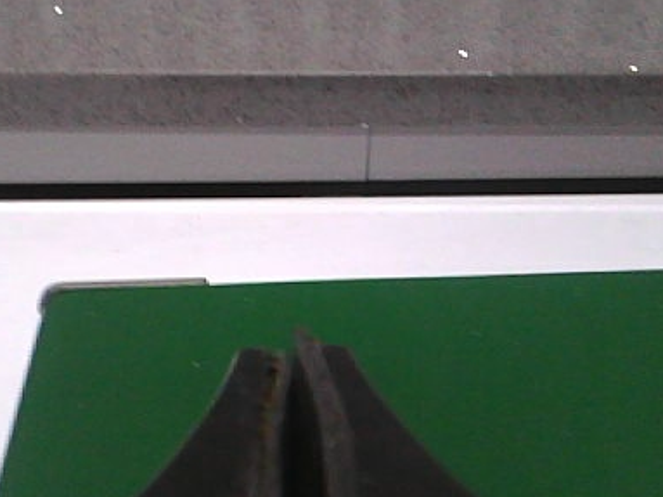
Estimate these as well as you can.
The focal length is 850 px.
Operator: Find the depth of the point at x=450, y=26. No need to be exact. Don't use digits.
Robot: twenty-five inches
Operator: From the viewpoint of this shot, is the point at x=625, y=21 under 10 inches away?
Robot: no
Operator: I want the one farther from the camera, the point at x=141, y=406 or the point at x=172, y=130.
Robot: the point at x=172, y=130
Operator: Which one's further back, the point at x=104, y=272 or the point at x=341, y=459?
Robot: the point at x=104, y=272
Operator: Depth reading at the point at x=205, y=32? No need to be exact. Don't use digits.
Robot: twenty-four inches
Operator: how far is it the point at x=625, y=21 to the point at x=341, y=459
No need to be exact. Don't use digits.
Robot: twenty-five inches
